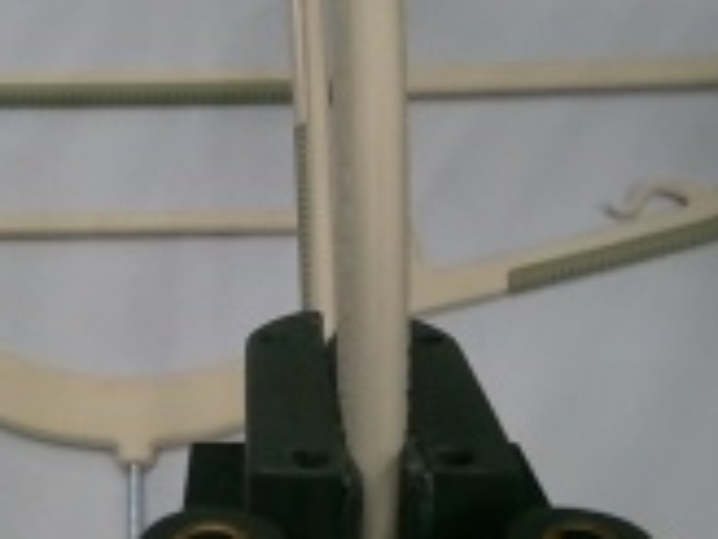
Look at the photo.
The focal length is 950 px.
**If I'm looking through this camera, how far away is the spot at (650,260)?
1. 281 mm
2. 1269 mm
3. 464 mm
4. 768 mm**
1

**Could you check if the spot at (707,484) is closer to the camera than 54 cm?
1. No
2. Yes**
2

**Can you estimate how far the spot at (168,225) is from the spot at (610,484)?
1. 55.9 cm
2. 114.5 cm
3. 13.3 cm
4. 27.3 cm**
3

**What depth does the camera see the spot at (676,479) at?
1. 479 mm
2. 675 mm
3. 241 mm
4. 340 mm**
3

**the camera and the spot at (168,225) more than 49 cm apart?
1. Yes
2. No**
2

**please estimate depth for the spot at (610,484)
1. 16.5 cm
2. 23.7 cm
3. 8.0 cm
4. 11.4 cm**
2

